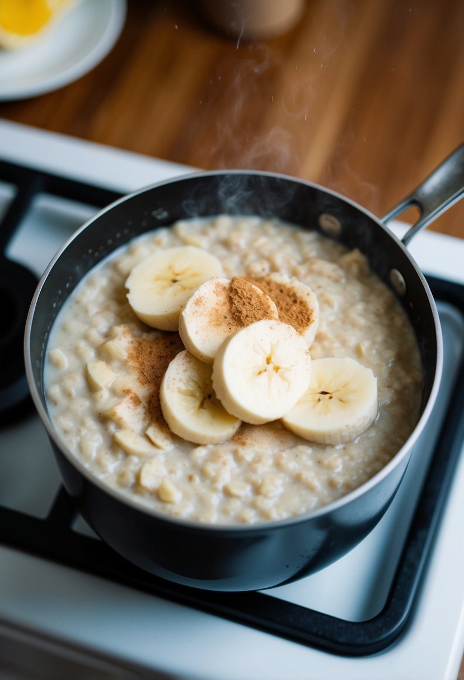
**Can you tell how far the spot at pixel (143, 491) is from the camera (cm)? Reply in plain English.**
In camera coordinates, the spot at pixel (143, 491) has a depth of 42.9cm.

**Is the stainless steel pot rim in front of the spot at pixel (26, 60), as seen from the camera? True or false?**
true

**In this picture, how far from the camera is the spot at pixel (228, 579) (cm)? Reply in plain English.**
The depth of the spot at pixel (228, 579) is 41.6cm.

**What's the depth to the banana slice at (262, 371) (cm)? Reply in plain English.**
The camera is separated from the banana slice at (262, 371) by 43.4cm.

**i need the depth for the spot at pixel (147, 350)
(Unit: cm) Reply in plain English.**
The spot at pixel (147, 350) appears at a camera distance of 46.6cm.

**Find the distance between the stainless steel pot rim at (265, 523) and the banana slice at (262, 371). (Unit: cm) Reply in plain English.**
A string stretched from the stainless steel pot rim at (265, 523) to the banana slice at (262, 371) would measure 7.5cm.

